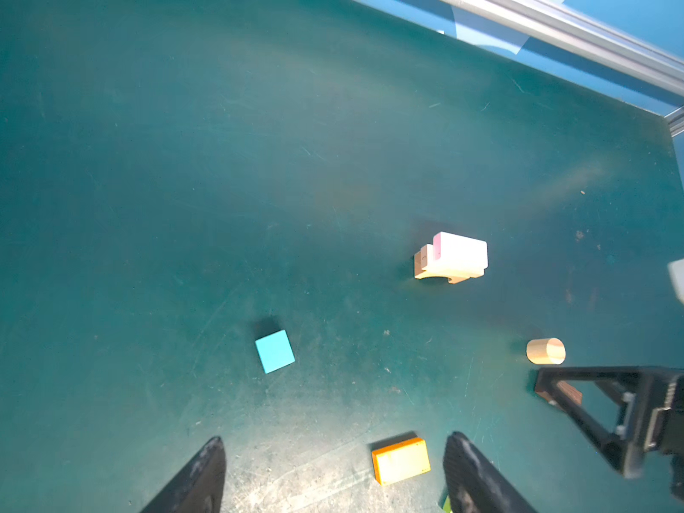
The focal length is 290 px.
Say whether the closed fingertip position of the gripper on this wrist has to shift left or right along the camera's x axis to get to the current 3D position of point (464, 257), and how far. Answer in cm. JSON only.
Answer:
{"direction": "right", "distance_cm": 13.7}

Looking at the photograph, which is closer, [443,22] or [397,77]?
[397,77]

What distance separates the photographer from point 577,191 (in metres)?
0.496

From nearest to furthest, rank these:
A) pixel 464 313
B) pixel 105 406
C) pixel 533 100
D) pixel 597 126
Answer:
1. pixel 105 406
2. pixel 464 313
3. pixel 533 100
4. pixel 597 126

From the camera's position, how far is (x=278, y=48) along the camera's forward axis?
39.3cm

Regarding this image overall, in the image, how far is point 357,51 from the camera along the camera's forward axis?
43.3 cm

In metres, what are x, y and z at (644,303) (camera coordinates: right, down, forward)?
(0.489, 0.072, 0.475)

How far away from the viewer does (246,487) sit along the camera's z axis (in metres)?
0.248

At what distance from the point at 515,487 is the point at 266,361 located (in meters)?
0.330

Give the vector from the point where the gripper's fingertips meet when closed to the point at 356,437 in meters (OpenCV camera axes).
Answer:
(0.018, 0.119, 0.200)

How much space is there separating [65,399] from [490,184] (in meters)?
0.547

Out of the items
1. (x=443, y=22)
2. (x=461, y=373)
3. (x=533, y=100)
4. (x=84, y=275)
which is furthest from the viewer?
(x=533, y=100)

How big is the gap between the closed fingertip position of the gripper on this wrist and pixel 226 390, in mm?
217

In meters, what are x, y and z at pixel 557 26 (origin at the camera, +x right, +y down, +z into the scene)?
(0.308, -0.305, 0.453)

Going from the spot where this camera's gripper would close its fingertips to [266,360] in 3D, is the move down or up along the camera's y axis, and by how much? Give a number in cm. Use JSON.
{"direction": "down", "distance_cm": 3.2}

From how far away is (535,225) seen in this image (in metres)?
0.448

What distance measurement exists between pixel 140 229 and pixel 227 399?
7.05 inches

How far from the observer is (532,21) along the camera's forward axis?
44.5 centimetres

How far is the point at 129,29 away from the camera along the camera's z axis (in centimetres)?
34.0

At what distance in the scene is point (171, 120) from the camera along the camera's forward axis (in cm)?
32.4

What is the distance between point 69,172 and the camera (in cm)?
28.0

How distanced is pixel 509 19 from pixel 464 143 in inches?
6.25

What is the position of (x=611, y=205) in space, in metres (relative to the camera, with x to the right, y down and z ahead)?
(0.460, -0.078, 0.513)

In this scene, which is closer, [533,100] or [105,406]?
[105,406]

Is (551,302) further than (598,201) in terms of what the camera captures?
No

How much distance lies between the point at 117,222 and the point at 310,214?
0.634 ft

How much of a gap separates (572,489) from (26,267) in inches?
25.25
